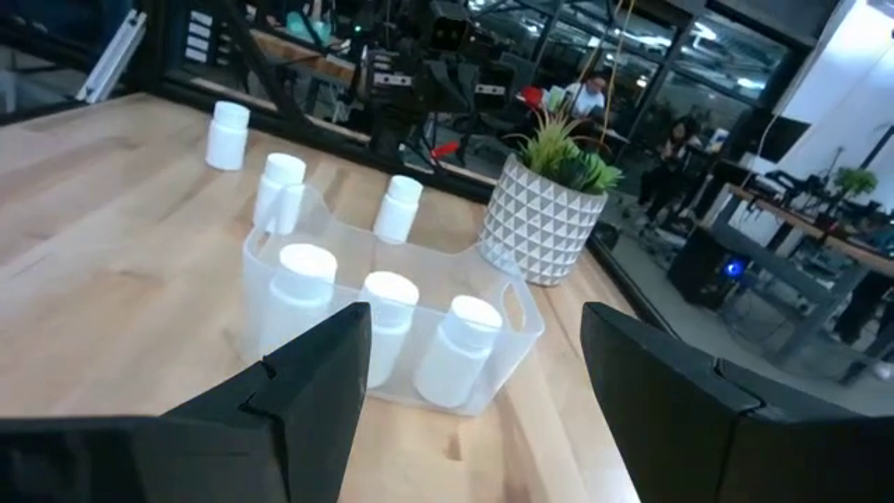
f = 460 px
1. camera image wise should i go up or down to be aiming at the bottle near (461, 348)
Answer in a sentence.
Seen from the hand camera, aiming at the bottle near (461, 348) calls for a shift down.
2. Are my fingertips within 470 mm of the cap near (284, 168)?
yes
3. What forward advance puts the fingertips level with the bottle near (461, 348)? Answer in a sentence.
In the pointing direction, the distance still to close between the jaws and the bottle near (461, 348) is 153 mm.
